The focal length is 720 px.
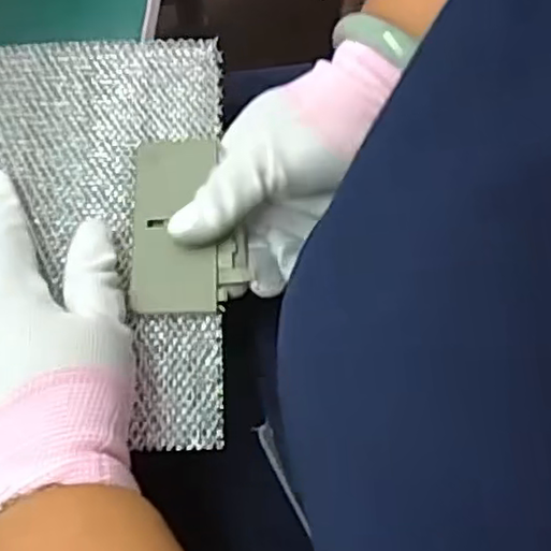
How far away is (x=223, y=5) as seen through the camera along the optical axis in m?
1.225

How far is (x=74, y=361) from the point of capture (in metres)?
0.289

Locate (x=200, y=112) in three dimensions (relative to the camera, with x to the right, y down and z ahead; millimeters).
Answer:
(-39, -85, 360)

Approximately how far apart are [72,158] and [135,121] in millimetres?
37

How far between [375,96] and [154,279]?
0.432 feet

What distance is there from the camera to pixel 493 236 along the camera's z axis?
0.625ft

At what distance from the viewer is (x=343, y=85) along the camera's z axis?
316mm

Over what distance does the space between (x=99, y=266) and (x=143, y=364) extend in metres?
0.049

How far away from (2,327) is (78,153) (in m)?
0.100

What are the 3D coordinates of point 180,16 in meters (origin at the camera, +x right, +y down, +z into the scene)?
(-0.168, -0.457, 1.201)

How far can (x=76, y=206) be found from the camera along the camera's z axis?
1.135 ft

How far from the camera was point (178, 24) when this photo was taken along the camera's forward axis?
1.207 meters

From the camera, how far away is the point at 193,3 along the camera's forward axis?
3.958 feet

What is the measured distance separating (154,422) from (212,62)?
0.179m

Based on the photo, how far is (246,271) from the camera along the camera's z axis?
33.6 cm

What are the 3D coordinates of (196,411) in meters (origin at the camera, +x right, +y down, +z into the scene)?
(-0.036, 0.058, 0.326)

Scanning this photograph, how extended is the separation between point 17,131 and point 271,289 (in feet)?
0.506

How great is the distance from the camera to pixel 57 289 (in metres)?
0.336
